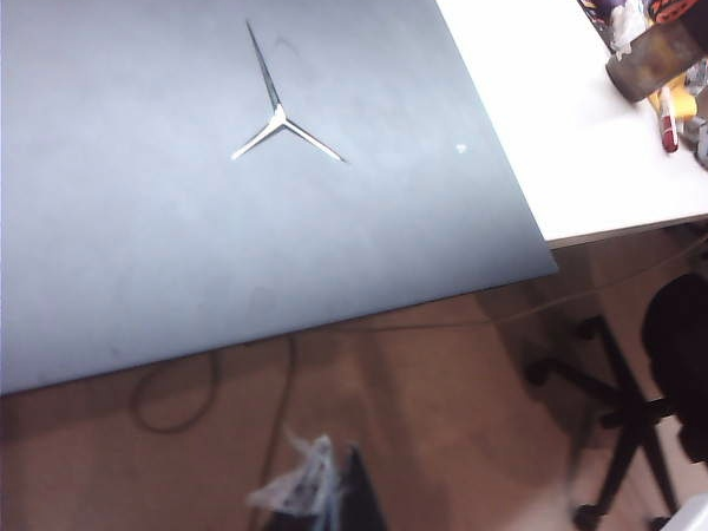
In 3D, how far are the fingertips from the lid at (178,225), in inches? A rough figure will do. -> I estimate 5 in.
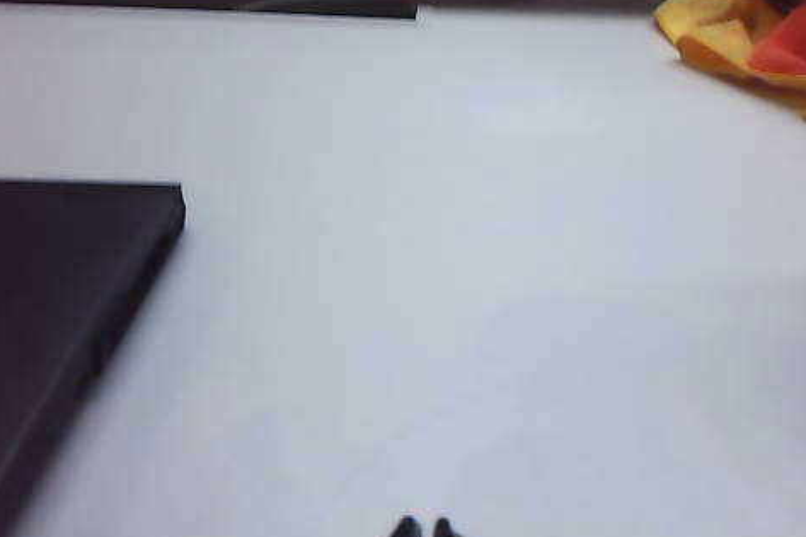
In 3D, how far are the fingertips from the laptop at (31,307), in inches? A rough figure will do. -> I estimate 10 in.
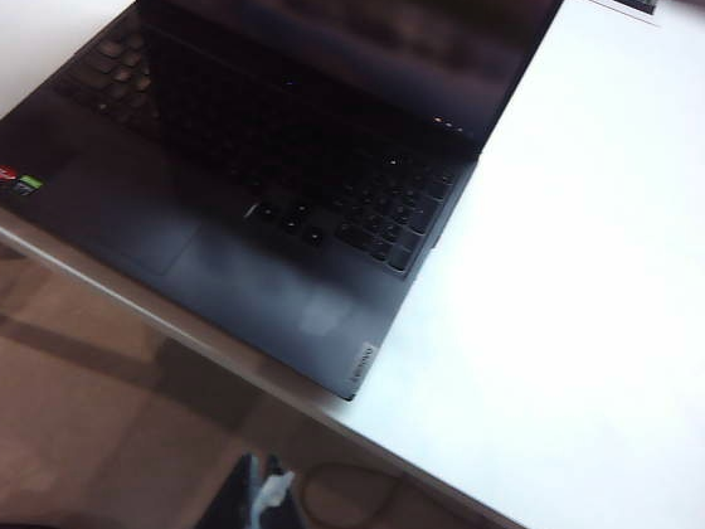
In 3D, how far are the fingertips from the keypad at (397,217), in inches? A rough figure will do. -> I estimate 14 in.
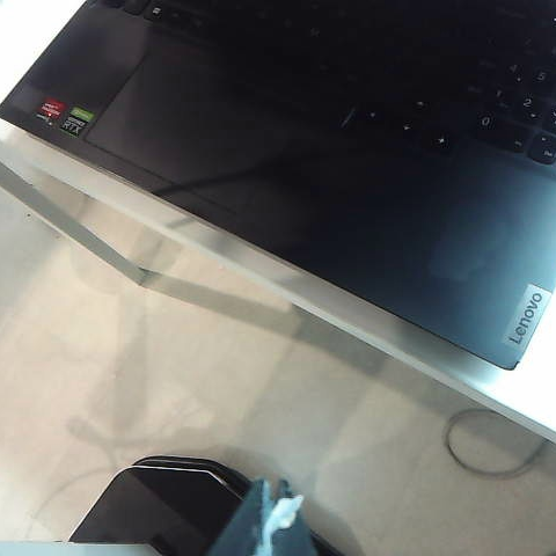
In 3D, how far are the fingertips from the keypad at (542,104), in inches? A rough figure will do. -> I estimate 10 in.
